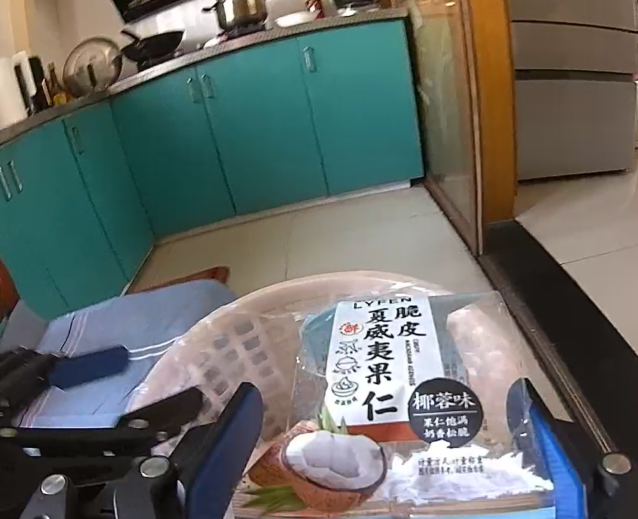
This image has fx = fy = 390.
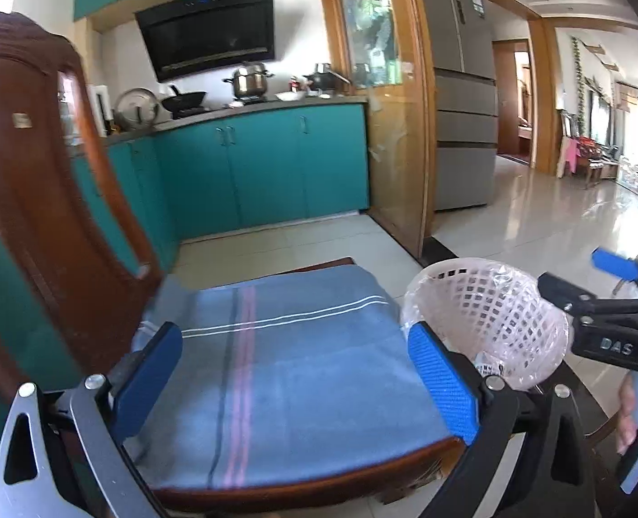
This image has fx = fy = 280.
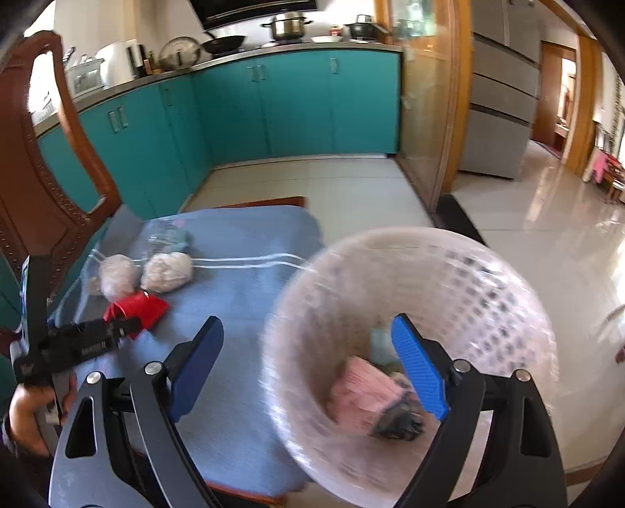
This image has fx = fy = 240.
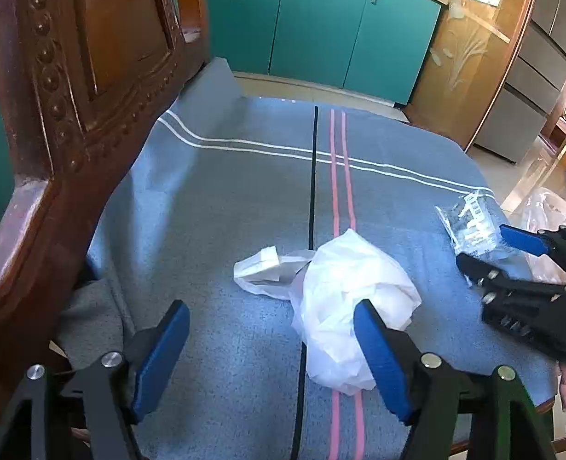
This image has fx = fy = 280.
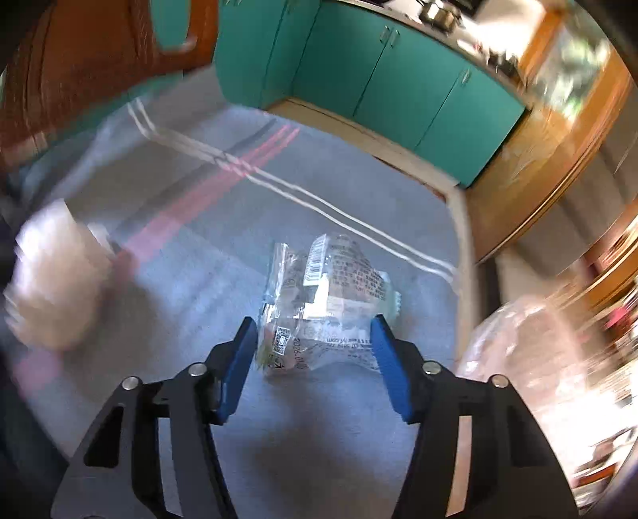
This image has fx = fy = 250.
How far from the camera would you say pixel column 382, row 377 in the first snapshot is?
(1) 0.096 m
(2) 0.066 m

(1)

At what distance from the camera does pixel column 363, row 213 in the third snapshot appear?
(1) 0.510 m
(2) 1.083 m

(2)

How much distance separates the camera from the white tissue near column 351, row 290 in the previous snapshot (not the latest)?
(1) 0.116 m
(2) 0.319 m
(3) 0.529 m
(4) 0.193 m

(1)

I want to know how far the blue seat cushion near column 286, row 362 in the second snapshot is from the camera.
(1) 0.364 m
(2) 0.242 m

(1)

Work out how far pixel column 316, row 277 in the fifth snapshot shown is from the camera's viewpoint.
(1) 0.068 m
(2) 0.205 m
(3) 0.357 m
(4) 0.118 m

(4)

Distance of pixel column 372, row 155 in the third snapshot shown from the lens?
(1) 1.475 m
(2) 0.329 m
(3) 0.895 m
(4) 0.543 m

(1)

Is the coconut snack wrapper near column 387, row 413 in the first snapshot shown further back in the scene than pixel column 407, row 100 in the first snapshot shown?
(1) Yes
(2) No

(2)

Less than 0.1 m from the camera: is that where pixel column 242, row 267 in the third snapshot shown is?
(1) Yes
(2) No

(2)

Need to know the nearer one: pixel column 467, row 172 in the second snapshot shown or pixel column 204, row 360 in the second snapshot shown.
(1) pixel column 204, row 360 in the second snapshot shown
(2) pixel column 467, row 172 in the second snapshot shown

(1)

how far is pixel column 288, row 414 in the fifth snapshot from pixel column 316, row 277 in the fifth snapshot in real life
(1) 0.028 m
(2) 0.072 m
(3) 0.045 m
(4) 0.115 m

(2)

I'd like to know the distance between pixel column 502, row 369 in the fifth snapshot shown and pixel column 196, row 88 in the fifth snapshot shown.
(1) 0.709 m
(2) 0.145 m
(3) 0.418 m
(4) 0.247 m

(3)

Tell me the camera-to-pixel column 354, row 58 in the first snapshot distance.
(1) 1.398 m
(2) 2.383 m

(1)

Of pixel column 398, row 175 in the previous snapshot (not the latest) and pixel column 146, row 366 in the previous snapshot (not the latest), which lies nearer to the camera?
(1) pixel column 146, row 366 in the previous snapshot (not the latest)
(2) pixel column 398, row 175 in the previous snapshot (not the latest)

(1)

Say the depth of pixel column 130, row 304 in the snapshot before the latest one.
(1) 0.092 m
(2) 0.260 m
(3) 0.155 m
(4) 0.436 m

(3)

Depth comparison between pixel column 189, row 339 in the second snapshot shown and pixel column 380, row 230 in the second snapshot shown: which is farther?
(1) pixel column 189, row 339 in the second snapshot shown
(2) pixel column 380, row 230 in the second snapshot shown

(2)

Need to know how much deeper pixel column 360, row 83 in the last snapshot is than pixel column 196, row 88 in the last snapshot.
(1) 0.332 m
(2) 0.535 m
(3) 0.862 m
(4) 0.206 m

(3)

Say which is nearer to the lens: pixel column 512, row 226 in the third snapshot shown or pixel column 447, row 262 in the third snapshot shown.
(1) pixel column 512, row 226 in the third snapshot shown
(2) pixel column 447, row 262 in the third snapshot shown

(2)

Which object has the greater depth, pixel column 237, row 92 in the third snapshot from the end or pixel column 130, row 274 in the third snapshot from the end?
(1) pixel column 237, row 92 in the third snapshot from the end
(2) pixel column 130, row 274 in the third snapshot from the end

(1)

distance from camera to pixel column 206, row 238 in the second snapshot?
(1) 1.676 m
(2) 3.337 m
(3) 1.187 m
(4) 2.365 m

(1)

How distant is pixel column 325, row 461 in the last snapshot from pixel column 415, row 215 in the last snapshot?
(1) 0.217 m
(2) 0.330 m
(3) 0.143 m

(1)

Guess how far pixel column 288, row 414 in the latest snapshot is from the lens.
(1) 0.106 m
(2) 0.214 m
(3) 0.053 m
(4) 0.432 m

(1)

